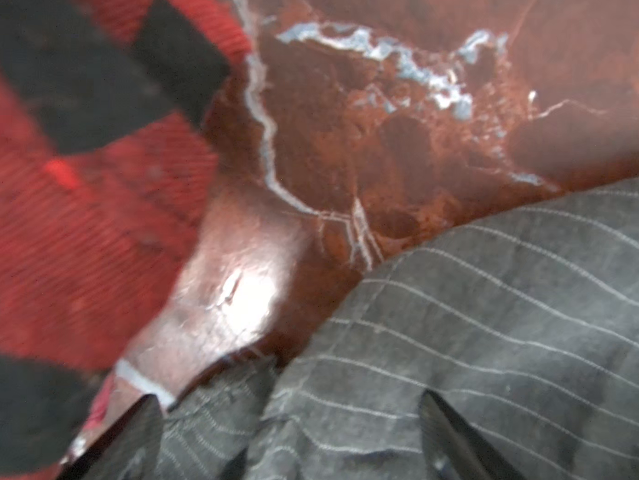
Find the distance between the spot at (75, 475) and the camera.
0.059 m.
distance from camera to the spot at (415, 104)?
0.089 m.
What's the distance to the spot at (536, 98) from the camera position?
0.091 m.
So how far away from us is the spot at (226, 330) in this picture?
0.112 m.
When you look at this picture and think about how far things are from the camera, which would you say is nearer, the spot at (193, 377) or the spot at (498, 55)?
The spot at (498, 55).
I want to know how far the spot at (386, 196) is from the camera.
0.098 m.
